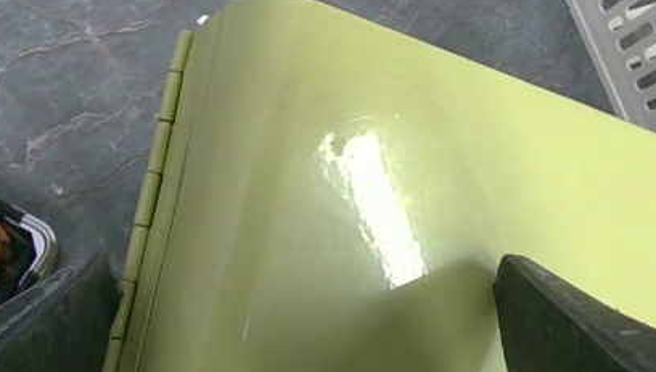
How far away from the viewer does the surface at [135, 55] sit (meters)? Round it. The depth is 0.34 meters.
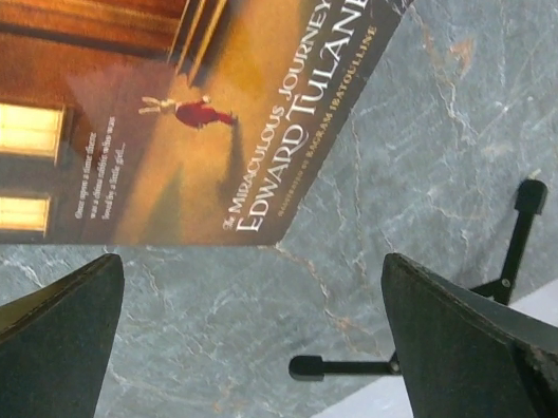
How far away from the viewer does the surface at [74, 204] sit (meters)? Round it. The depth is 0.16 meters.
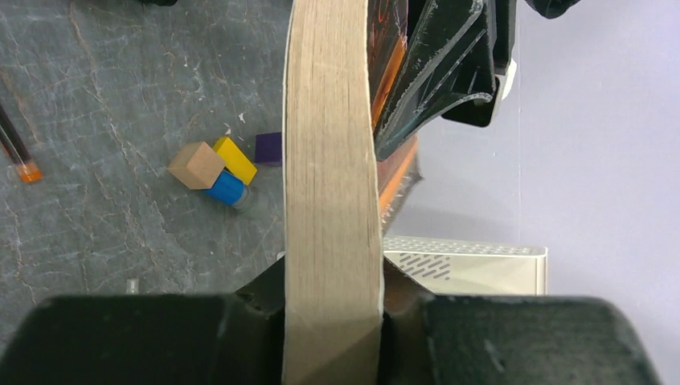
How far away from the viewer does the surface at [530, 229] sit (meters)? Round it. The depth is 0.58 meters.
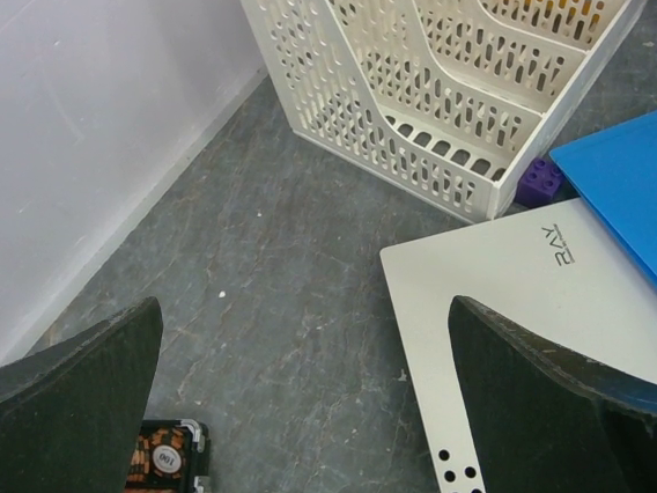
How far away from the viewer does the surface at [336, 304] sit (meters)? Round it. The depth is 0.50 meters.
